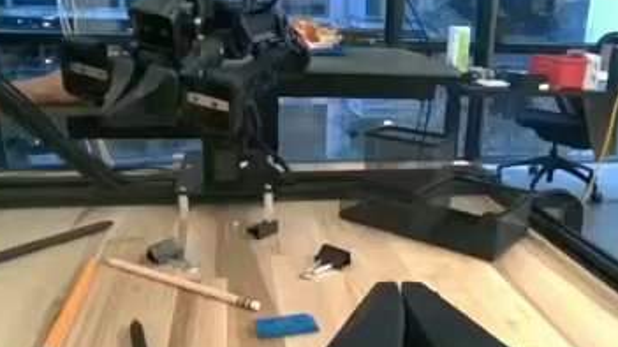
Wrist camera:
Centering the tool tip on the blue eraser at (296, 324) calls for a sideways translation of 0.057 metres left.
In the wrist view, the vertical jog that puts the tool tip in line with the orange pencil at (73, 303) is 0.190 metres down.
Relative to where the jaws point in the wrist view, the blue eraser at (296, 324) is 0.197 metres down.
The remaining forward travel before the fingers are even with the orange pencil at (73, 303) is 0.321 metres.
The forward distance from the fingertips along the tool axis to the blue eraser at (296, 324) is 0.301 metres.
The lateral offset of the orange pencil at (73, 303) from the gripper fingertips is 0.246 metres left.
